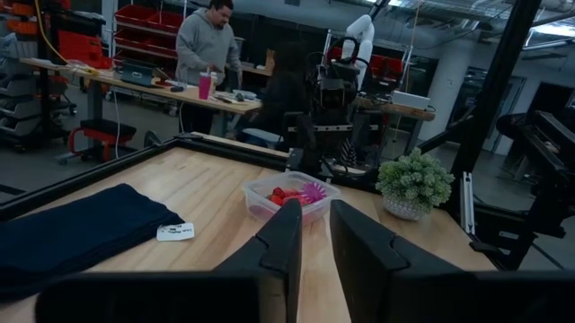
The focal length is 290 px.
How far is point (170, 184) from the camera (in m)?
0.571
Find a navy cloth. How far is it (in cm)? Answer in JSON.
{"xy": [63, 239], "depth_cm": 34.6}
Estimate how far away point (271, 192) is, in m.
0.563
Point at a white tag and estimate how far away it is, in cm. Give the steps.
Location: (176, 232)
Edge pixels: (156, 235), (193, 230)
Size in pixels = sqrt((193 - 156)**2 + (235 - 230)**2) = 37 px
Real size ~ 5.1 cm
Depth = focal length * real size / size in pixels = 290 * 5.1 / 37 = 40.0 cm
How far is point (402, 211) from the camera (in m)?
0.614
